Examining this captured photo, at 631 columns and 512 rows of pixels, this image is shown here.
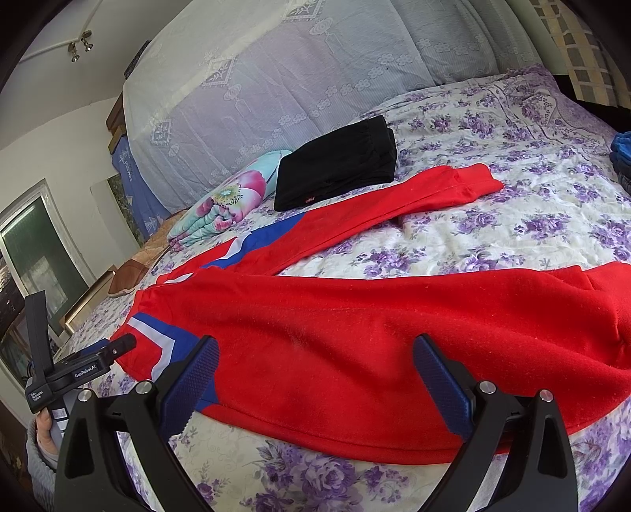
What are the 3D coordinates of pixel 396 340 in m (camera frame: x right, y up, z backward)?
(0.042, -0.038, -0.122)

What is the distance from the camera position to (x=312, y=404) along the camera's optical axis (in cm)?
12.0

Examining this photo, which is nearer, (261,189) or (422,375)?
(422,375)

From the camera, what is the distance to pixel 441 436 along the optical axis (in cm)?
7.8

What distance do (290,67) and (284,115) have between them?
198 millimetres

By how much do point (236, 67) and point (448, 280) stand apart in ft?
3.483

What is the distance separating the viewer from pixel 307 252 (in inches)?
11.20

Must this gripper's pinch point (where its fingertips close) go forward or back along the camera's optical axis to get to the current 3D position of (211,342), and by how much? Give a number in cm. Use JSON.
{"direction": "back", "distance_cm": 2.6}

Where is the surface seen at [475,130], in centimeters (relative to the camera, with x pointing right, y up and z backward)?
(36.5, 31.8, -40.3)

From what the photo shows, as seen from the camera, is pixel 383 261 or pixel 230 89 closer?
pixel 383 261

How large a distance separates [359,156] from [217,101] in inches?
31.10

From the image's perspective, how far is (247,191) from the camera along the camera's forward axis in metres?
0.652

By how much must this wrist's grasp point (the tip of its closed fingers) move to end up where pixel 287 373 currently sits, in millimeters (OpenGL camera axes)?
(-21, -32, -19)

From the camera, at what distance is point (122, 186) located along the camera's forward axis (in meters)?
1.373

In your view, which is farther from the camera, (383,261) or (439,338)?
(383,261)

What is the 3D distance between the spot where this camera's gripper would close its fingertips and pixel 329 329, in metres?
0.021

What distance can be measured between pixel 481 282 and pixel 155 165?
1459mm

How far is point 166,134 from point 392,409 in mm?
1352

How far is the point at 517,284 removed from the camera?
0.332 ft

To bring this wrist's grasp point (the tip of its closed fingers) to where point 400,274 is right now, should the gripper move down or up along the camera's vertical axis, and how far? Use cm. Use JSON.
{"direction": "up", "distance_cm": 3.2}

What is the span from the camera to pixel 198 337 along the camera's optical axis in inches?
9.78

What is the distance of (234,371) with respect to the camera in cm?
16.8

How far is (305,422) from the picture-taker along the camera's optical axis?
4.36 inches

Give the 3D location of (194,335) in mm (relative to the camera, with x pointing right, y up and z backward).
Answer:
(-148, -80, -257)

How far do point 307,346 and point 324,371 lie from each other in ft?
0.081

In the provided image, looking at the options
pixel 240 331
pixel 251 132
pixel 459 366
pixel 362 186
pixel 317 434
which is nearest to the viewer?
pixel 459 366

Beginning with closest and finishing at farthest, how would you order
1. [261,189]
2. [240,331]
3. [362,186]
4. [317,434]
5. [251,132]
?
1. [317,434]
2. [240,331]
3. [362,186]
4. [261,189]
5. [251,132]
